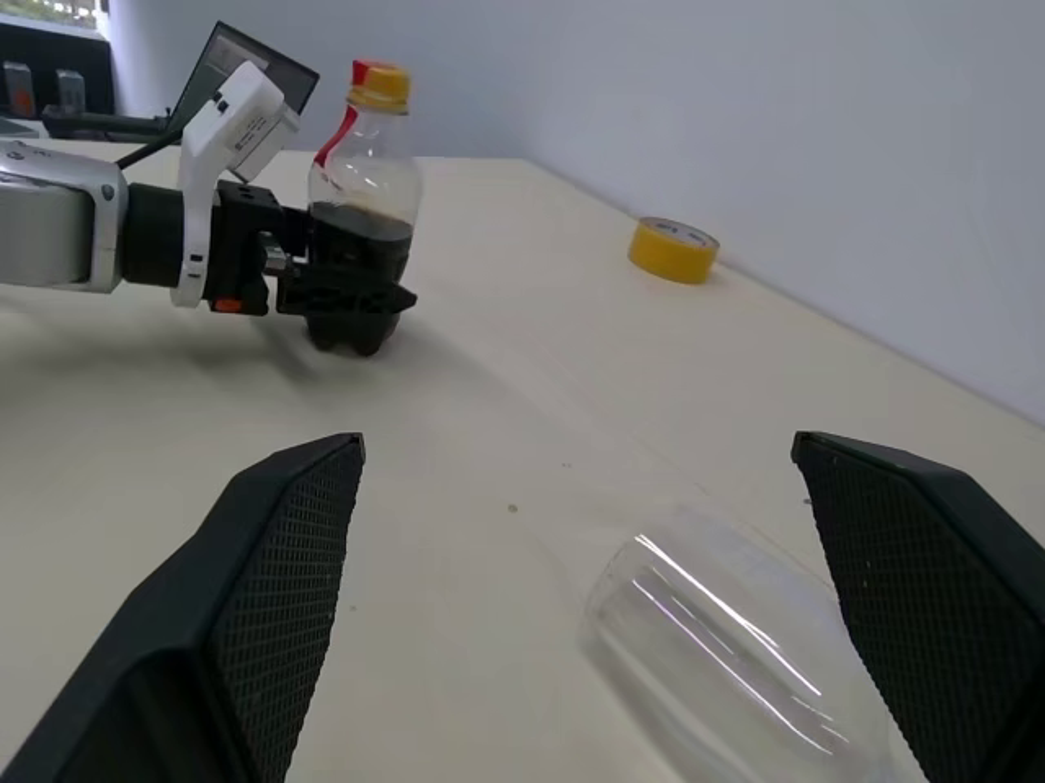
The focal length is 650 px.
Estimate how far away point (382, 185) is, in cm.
33.3
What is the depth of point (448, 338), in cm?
42.9
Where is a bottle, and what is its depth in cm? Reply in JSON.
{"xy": [364, 178], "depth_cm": 32.7}
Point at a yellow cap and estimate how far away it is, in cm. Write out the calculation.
Location: (379, 82)
Edges: (354, 81), (408, 90)
Span in the image = √((408 - 354)² + (90 - 81)²) = 55 px
Real span ≈ 2.6 cm
Distance = focal length × real span / span in the image = 650 × 2.6 / 55 = 30.7 cm
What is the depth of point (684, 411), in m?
0.422
